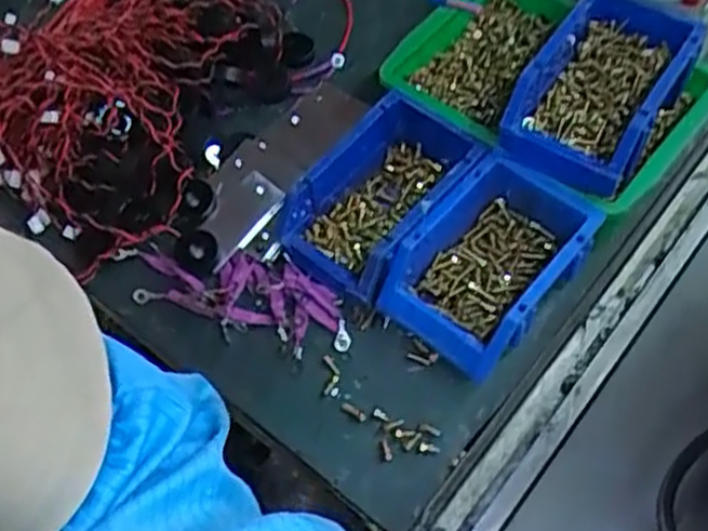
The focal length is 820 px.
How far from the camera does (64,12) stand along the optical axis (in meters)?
0.851

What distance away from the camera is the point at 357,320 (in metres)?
0.666

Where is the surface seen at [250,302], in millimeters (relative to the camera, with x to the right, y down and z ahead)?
(-86, 30, 684)

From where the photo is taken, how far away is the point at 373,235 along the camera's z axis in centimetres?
69.6

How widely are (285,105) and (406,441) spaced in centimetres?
36.1

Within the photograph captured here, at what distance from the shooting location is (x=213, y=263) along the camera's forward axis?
2.290 feet

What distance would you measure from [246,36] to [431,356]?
37.0cm

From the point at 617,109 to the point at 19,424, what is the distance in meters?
0.557

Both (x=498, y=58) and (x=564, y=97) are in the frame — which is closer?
(x=564, y=97)

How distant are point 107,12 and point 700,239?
0.601 meters

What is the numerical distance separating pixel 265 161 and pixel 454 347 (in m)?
0.244

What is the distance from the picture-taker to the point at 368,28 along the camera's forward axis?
2.776 ft

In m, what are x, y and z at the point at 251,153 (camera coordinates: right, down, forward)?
(-0.092, -0.101, 0.741)

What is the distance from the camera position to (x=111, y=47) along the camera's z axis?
744 millimetres

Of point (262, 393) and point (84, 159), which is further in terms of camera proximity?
point (84, 159)

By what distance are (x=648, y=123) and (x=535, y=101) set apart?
0.295ft

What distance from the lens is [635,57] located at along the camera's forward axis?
68.4 centimetres

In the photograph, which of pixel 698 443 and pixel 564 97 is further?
pixel 564 97

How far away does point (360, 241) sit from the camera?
693 mm

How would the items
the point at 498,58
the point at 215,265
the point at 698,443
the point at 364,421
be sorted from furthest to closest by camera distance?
the point at 498,58, the point at 215,265, the point at 364,421, the point at 698,443

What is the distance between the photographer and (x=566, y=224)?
66.0 cm

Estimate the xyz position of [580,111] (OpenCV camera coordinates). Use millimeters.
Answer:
(187, -126, 671)

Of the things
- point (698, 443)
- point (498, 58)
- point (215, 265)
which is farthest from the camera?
point (498, 58)
